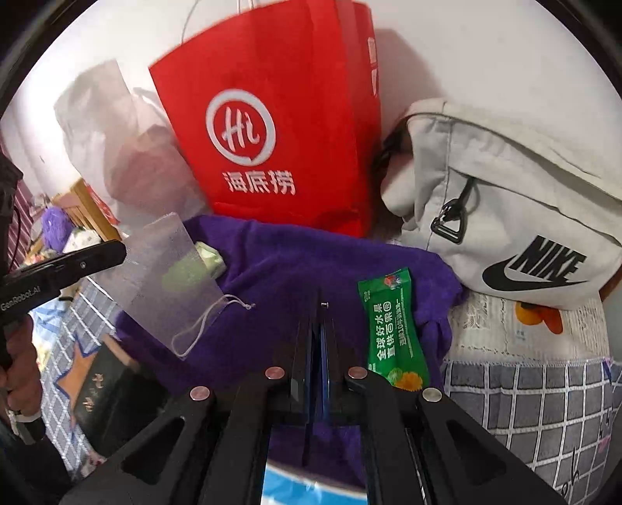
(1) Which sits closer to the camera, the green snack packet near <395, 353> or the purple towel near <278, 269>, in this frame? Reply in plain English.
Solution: The green snack packet is closer to the camera.
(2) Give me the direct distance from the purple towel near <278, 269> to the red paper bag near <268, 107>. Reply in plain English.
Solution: About 0.174m.
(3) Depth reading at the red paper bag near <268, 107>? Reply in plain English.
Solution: Its depth is about 0.174m.
